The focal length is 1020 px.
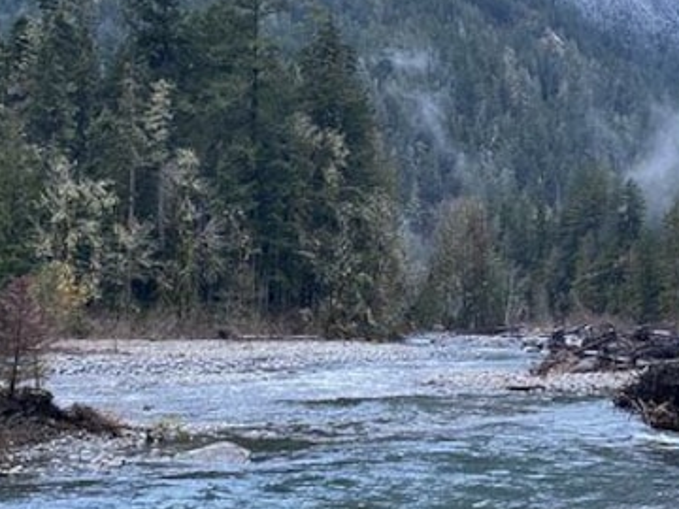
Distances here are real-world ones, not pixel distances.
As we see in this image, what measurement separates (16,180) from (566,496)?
43.6 metres

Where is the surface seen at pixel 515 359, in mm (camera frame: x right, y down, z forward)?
(9002, 5351, 51225)

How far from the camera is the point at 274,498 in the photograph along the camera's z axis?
57.3 ft

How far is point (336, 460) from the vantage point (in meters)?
21.1

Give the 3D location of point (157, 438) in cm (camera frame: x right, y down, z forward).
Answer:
(-388, 400, 2276)

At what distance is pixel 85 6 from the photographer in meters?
71.9

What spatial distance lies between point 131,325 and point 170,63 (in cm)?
1968

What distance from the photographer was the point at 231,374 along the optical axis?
38.8 m

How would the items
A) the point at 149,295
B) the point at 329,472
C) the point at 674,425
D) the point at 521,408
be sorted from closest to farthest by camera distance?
the point at 329,472 < the point at 674,425 < the point at 521,408 < the point at 149,295

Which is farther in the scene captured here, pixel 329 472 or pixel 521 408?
pixel 521 408

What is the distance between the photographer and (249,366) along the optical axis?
1646 inches

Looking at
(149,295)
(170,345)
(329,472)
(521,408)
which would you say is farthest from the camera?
(149,295)

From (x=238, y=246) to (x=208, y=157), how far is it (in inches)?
259

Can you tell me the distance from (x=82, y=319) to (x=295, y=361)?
13028mm

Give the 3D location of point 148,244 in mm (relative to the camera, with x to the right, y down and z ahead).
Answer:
(-10525, -541, 59129)

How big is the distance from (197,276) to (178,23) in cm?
1732

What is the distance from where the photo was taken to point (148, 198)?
6269cm

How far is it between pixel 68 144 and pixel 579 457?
156 ft

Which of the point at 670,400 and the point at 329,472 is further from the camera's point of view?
the point at 670,400

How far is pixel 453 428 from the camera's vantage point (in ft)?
84.9

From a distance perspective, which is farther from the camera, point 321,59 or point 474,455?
point 321,59

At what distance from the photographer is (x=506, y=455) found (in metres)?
21.9

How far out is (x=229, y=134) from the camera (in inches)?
2558
